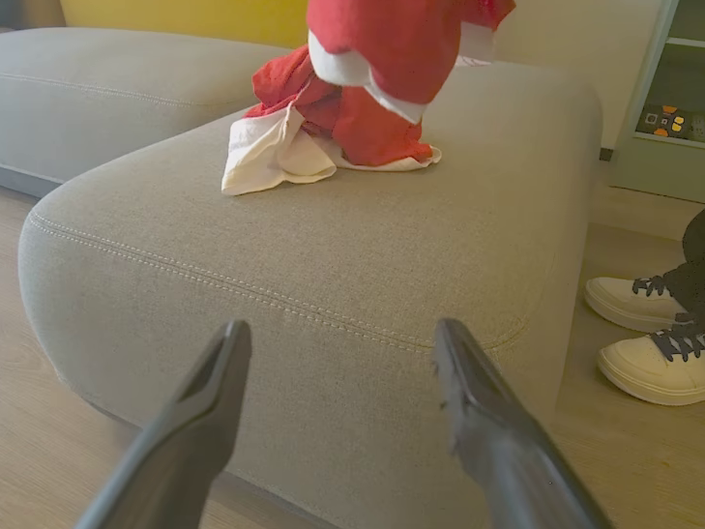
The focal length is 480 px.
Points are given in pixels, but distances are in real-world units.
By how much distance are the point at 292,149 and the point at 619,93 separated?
4.461 ft

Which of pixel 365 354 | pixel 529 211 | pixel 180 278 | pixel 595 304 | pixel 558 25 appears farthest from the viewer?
pixel 558 25

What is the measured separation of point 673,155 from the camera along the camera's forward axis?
1.389 metres

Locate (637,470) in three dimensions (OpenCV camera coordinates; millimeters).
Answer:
(396, 286, 642)

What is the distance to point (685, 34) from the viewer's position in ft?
4.306

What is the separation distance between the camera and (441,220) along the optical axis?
43.0 centimetres

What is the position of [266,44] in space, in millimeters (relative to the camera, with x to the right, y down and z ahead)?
(-232, -591, 1291)

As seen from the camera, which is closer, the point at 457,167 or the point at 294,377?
the point at 294,377

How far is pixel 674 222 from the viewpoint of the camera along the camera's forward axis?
1295mm

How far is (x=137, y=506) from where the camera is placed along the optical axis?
0.063 m

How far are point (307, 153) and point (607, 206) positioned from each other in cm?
119.1

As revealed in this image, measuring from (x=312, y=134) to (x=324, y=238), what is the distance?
0.470ft

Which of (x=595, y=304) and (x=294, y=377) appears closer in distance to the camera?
(x=294, y=377)

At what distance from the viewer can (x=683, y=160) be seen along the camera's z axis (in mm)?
1382

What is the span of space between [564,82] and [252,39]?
0.807 metres

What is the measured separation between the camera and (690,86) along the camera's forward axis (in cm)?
138.0

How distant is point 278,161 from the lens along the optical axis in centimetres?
47.3

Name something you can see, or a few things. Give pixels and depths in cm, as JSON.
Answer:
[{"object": "seat", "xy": [321, 242], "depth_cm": 40.4}]
